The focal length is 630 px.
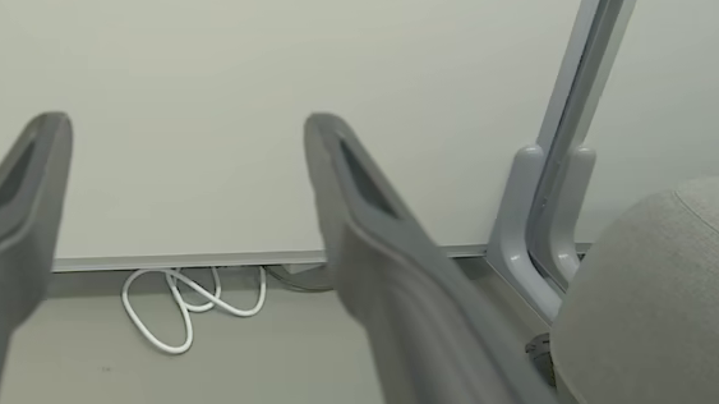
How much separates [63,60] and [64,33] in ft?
0.103

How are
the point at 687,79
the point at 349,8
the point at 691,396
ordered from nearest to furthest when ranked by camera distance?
the point at 691,396 < the point at 349,8 < the point at 687,79

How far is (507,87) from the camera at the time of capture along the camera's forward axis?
84.2 cm

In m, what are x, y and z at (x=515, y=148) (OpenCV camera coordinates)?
(0.204, -0.075, 0.904)

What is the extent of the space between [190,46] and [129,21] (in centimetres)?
7.5

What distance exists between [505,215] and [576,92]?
194 mm

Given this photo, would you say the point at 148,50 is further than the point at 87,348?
No

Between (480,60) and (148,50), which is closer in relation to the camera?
(148,50)

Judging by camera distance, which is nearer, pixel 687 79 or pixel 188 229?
pixel 188 229

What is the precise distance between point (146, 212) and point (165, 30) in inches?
9.49

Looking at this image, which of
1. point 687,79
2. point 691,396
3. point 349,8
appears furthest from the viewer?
point 687,79

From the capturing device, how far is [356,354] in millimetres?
857

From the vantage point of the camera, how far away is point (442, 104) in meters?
0.822

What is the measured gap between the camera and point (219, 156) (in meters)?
0.751

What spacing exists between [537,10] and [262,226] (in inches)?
17.05

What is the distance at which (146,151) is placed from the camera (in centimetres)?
71.3

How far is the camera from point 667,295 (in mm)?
611

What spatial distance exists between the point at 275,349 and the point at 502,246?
36.1 centimetres

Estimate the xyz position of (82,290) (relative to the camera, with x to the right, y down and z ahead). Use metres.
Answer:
(-0.372, 0.127, 0.826)

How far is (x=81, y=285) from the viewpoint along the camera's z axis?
0.834 m

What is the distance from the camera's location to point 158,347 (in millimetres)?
782

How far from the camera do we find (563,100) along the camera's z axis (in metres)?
0.883

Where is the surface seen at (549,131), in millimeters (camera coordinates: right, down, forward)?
(249, -98, 906)
